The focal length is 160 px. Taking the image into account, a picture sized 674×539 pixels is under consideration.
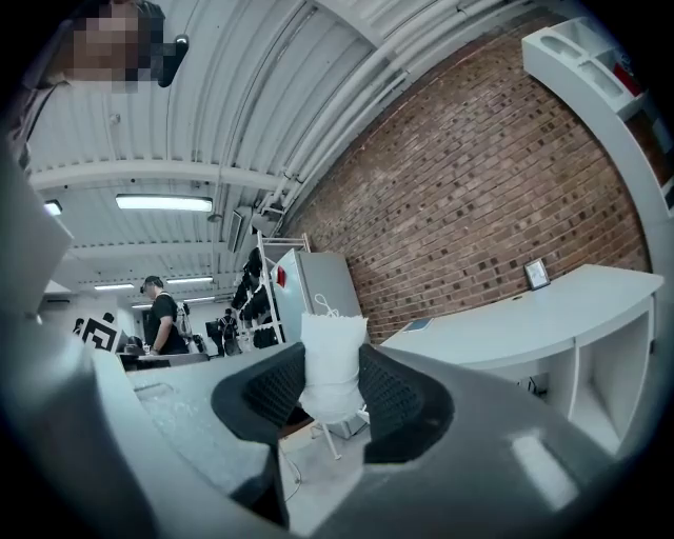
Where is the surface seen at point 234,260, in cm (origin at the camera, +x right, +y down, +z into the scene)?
(-279.6, -21.7, 407.6)

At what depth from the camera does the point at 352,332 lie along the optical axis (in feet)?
0.34

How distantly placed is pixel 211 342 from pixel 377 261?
6268 mm

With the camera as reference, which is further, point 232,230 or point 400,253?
point 232,230

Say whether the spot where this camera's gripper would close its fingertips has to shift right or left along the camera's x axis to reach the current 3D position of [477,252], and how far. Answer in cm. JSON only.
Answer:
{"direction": "right", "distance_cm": 86.5}

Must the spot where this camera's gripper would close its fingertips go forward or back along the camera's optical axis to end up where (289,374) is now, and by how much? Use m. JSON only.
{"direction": "back", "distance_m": 0.021}

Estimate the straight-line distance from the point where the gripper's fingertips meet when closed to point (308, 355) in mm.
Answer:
14

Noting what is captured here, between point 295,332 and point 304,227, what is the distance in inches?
56.45

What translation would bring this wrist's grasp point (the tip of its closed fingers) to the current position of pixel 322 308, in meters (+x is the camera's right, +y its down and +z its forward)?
(-0.071, 0.243, 1.027)

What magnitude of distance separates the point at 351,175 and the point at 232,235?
7.585 feet

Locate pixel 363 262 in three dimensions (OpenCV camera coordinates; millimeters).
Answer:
(274, -51, 1424)

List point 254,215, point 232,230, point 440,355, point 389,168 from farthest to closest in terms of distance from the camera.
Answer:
point 232,230
point 254,215
point 389,168
point 440,355

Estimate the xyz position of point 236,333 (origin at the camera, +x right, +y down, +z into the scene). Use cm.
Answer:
(-269.4, 180.6, 385.4)

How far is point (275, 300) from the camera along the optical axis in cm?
147.3

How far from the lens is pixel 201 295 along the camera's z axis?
443.4 centimetres

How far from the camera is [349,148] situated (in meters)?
1.45

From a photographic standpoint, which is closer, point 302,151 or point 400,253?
point 400,253

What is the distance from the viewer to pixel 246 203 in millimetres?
2317

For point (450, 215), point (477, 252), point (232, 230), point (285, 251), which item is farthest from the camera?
point (232, 230)

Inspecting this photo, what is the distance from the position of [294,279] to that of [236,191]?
1.88 meters

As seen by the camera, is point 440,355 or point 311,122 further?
point 311,122

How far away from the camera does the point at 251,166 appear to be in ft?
5.66

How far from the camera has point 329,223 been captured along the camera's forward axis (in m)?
1.76

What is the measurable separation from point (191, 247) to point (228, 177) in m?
2.22

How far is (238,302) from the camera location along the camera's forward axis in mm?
2963

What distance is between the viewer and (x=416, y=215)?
1.04 m

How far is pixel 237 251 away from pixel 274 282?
224.0 centimetres
